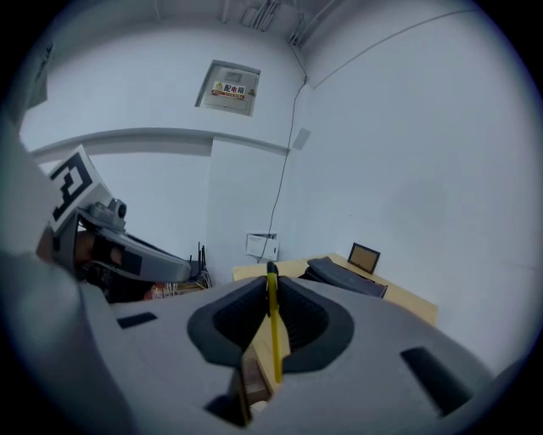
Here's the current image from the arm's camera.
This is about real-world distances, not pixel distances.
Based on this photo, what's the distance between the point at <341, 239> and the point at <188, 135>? ~132.3 cm
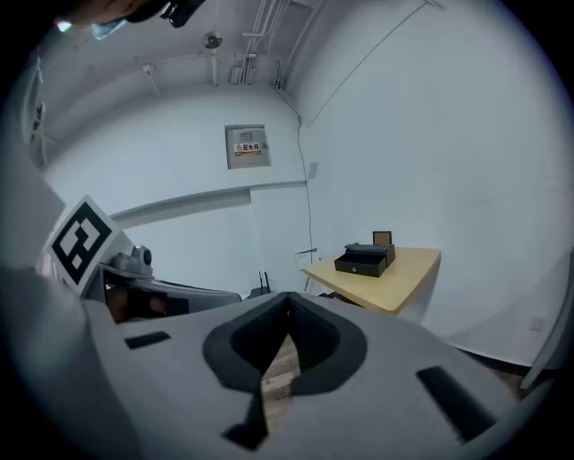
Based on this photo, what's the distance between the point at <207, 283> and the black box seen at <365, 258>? ~139.7 cm
